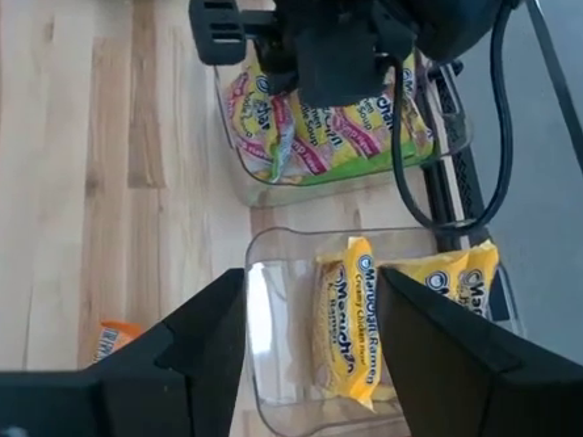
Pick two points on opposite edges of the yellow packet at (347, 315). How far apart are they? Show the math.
Actual size: about 12.4 cm
Endpoints: (347, 248), (347, 396)
Apparent size = 396 - 248 = 148 px
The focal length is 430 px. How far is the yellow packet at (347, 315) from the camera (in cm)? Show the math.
Distance from the camera = focal length * actual size / apparent size = 430 * 12.4 / 148 = 36.0 cm
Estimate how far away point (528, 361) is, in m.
0.06
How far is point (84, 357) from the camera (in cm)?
40.3
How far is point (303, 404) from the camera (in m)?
0.43
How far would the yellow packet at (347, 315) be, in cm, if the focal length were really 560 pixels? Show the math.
Distance from the camera = focal length * actual size / apparent size = 560 * 12.4 / 148 = 46.9 cm
